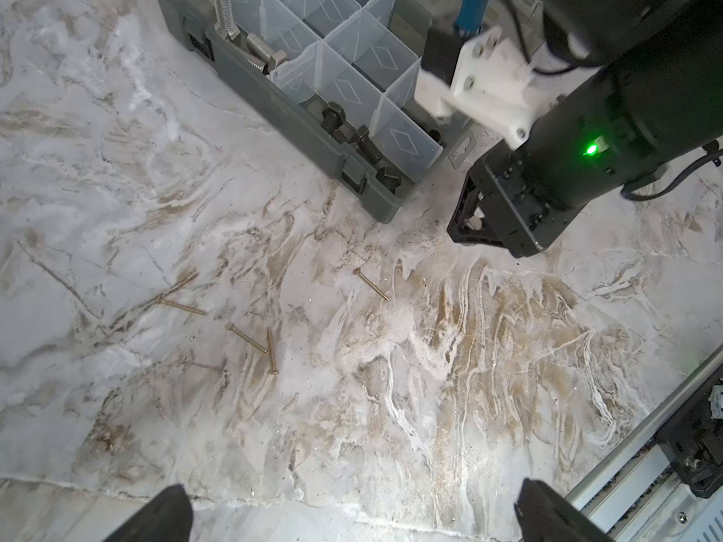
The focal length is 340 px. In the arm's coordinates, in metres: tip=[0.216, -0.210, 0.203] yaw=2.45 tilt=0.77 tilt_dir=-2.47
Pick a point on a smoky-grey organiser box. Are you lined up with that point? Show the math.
Smoky-grey organiser box: at (351, 46)
Where the gripper would land if lowered straight down: (306, 450)
Offset right in the picture ~ 0.029 m
Offset up in the picture ~ 0.373 m
Picture right, in the arm's axes = (cos(yaw), sin(yaw)) = (cos(2.45), sin(2.45)) = (-0.770, 0.638)
Picture up, in the arm's axes = (-sin(yaw), cos(yaw)) = (-0.638, -0.770)
Move = offset right * picture right + offset up * picture up = 0.029 * (-0.770, 0.638) + 0.373 * (-0.638, -0.770) = (-0.260, -0.269) m
Goal = tip + move = (0.216, -0.210) + (-0.260, -0.269) = (-0.044, -0.479) m
Distance to move = sqrt((-0.260)**2 + (-0.269)**2) = 0.374 m
Lined up (within 0.02 m)? 0.374 >= 0.02, so no
